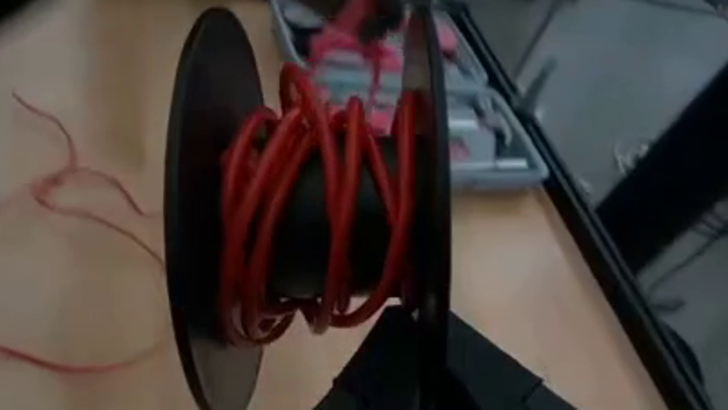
I want to know how far the black spool seen at <305, 238> is from the camera. Answer in m.
The black spool seen at <305, 238> sits about 0.11 m away.
I want to know how far the point at <68, 398> is from the camera. Answer in m.
The point at <68, 398> sits about 0.29 m away.
I want to know how far the point at <66, 234> is from the camera. Answer in m.
The point at <66, 234> sits about 0.36 m away.
I want to know how far the point at <4, 251> is from the camera. Answer in m.
The point at <4, 251> sits about 0.34 m away.
I want to know how far the point at <129, 263> is from the camera. Answer in m.
The point at <129, 263> sits about 0.36 m away.
I want to know how far the point at <324, 213> is from the camera. Answer in m.
The point at <324, 213> sits about 0.11 m away.
is the point at <670, 93> behind the point at <558, 389> depth-wise
True or false?
true
